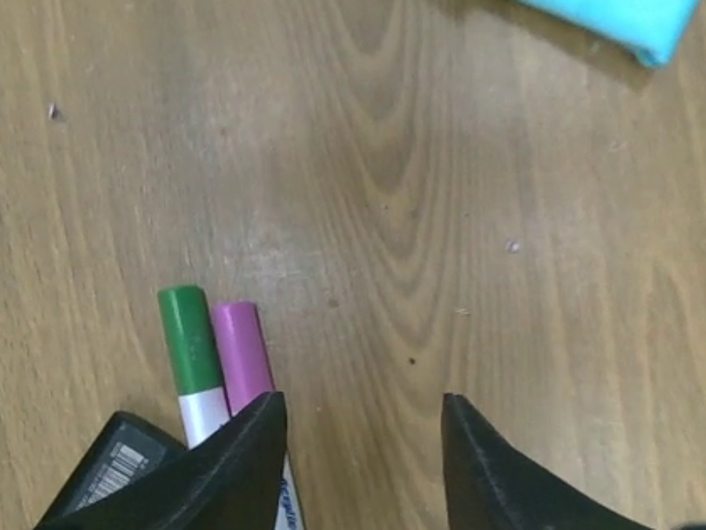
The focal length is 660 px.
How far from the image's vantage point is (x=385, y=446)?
0.630 feet

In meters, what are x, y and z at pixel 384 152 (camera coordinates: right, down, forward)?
(0.010, -0.033, 0.201)

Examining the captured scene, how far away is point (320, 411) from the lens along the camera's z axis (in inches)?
7.62

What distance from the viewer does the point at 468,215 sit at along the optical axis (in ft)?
0.650

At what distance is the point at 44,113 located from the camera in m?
0.204

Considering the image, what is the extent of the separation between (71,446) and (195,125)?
10.1cm

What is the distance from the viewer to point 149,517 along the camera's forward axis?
0.079 meters

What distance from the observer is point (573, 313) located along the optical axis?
19.5 cm

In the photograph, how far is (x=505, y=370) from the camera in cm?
19.3

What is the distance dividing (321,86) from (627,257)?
10.5 centimetres

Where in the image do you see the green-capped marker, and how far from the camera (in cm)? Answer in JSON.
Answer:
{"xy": [193, 355], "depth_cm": 18.6}

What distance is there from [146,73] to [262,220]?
0.182 feet

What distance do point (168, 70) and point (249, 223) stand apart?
0.169 ft

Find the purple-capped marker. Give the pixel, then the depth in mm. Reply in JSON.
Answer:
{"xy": [247, 358], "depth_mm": 185}

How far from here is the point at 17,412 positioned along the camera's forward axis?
0.195 metres

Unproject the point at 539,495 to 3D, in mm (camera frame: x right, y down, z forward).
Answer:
(25, 31, 84)
